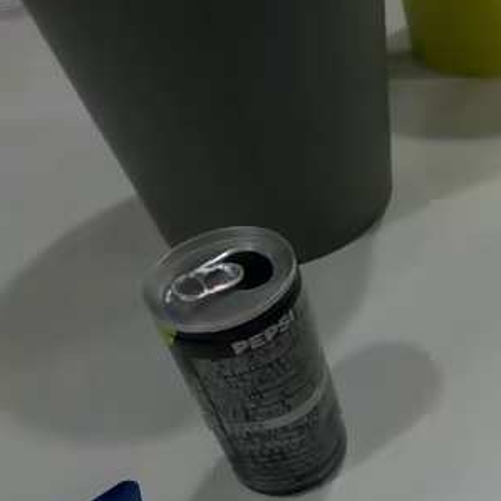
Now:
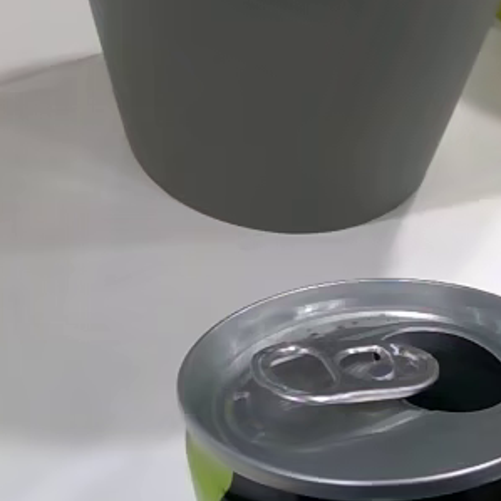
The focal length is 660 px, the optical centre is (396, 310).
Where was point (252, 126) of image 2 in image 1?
[232, 191]
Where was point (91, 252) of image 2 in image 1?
hidden
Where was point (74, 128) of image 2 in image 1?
[130, 244]
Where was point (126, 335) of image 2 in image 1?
hidden
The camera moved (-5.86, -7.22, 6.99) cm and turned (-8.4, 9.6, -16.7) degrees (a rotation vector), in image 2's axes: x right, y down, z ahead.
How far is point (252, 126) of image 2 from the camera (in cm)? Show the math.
Match in image 1: (232, 191)
Lens distortion: small
Without the rotation = (232, 191) rotated by (8.4, -9.6, 16.7) degrees = (161, 15)
Shift in y = 15 - 126 = -111 px
Pixels from centre = 15 - 310 = -295 px
Depth = (focal length · move down - pixels from centre · move ahead) / shift = (660 · (-7.22) - (-295) · 6.99) / (-111) = (-4765.2 - (-2062.05)) / (-111) = -2703.15 / (-111) = 24.4 cm
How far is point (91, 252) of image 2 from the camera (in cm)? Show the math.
Match in image 1: hidden, so can't triangulate
Estimated depth ≈ 26.7 cm
